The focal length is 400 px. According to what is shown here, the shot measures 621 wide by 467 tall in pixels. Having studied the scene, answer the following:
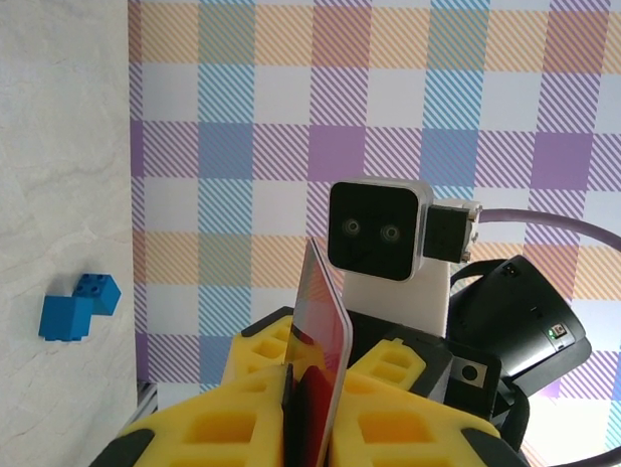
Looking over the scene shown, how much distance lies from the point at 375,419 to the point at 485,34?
0.68 m

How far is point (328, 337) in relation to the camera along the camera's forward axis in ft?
0.23

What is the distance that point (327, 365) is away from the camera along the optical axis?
6.8cm

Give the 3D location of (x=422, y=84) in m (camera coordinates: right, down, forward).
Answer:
(0.174, -0.232, 0.615)

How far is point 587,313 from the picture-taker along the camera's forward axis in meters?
0.67

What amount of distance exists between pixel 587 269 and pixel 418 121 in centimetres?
37.4

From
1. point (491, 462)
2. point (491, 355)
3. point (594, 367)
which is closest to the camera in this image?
point (491, 462)

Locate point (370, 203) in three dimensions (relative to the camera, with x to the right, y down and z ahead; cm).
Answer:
(2.6, -1.3, 17.4)

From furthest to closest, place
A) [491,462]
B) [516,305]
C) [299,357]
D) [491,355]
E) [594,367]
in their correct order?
[594,367], [516,305], [491,355], [299,357], [491,462]

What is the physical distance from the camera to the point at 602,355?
2.218ft

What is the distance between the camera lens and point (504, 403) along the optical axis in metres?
0.24

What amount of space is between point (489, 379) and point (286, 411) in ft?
0.40

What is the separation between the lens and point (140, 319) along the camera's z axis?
2.172 feet

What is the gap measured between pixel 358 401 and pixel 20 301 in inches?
15.15

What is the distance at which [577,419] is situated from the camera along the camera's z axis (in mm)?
693

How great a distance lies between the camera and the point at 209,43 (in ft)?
1.99

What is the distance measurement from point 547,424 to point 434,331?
2.276 feet

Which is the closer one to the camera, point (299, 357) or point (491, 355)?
point (299, 357)

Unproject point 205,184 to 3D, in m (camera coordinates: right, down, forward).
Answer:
(-0.170, -0.079, 0.635)

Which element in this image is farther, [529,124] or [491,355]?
[529,124]

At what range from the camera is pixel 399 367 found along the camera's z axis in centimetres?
13.2

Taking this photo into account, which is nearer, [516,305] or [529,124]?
[516,305]

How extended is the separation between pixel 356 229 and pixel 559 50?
625mm
